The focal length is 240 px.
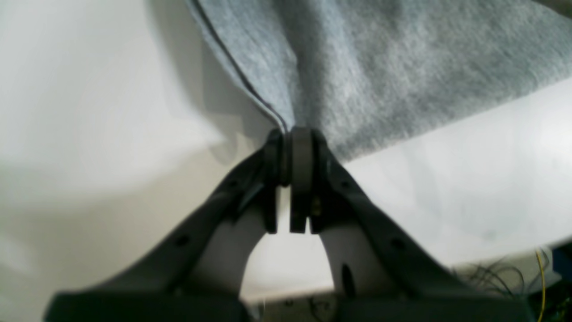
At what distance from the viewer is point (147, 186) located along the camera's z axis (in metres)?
0.139

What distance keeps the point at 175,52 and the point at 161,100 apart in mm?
27

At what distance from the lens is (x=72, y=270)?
15.1 cm

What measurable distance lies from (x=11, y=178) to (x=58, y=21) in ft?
0.324

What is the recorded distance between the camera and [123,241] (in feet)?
0.475

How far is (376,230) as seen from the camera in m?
0.064

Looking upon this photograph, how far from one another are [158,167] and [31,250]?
0.105 meters

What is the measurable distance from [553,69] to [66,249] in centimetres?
29.6

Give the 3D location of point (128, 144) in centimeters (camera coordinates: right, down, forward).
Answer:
(-9.2, -1.1, 13.7)

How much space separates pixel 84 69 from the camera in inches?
5.30

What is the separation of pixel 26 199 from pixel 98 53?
0.331ft

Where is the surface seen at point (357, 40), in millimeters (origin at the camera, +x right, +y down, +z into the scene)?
(34, -62, 121)

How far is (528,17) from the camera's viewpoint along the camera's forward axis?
12.3cm

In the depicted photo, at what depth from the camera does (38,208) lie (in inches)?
5.77

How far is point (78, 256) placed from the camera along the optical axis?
0.488 ft

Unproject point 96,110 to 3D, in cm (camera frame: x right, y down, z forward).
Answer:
(-11.0, -3.0, 13.7)

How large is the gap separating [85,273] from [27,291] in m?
0.046

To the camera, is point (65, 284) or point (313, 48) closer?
point (313, 48)

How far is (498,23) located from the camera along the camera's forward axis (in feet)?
0.408
